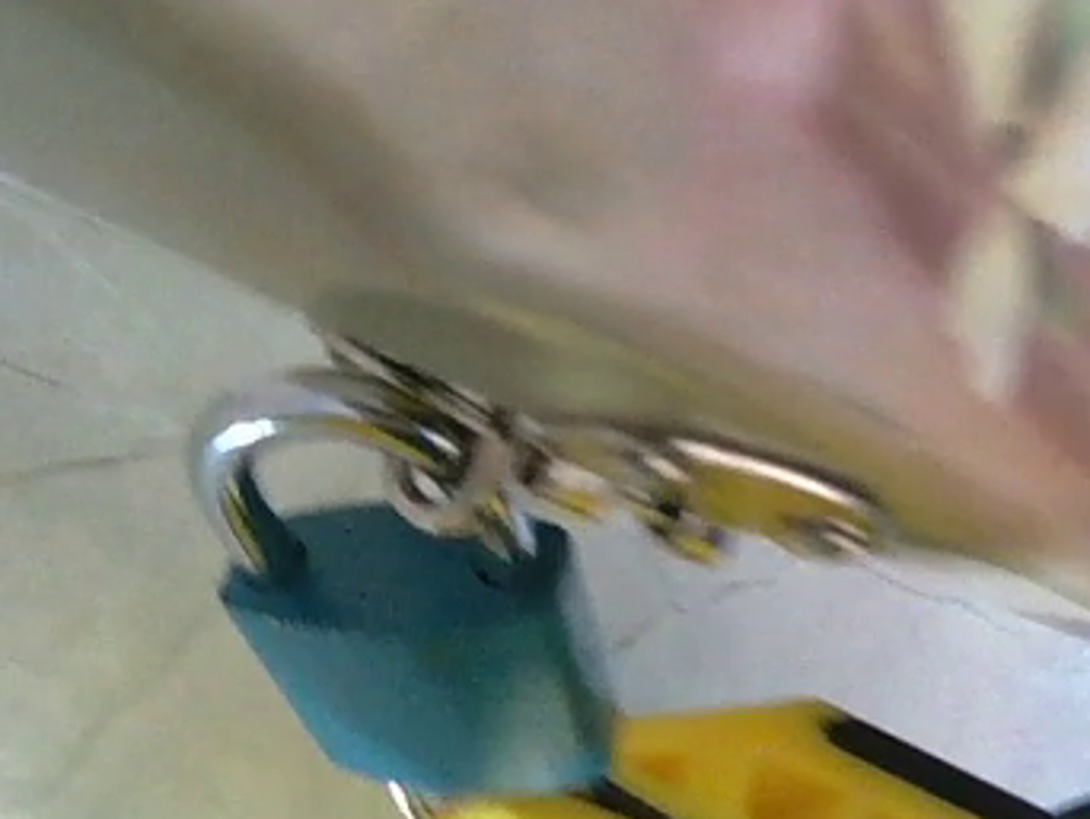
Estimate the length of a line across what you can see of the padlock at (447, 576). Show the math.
True size ≈ 2.3 cm
Edges: (244, 633), (570, 542)
Apparent size = sqrt((570 - 244)^2 + (633 - 542)^2) = 338 px
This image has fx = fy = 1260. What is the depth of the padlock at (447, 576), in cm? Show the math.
Depth = focal length * true size / apparent size = 1260 * 2.3 / 338 = 8.6 cm
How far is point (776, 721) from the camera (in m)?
0.129
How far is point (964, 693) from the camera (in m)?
0.263
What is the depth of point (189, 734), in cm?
13.0
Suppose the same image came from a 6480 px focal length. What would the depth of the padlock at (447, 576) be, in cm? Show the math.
Depth = focal length * true size / apparent size = 6480 * 2.3 / 338 = 44.1 cm
